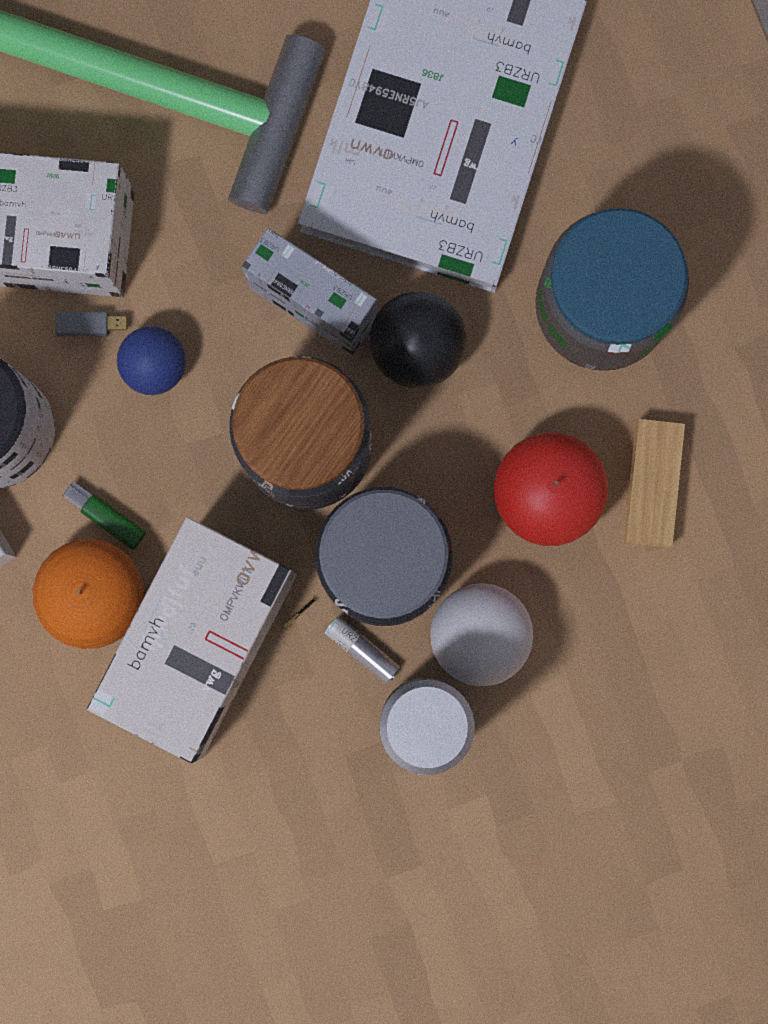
The photo places the box @ column 310, row 291 at a depth of 1199 mm.
The 3D distance between the jar @ column 384, row 556 and the can @ column 426, row 726 comes to 107 mm.
The range from the camera to the jar @ column 384, row 556 is 1166 mm.
The straight-line distance between the box @ column 310, row 291 and the spot at pixel column 553, row 310 is 145 mm.
The distance between the lens and the can @ column 426, row 726 is 1120 mm.
The real-world distance between the spot at pixel column 447, row 732 and the spot at pixel column 385, row 1008 is approximately 222 mm.
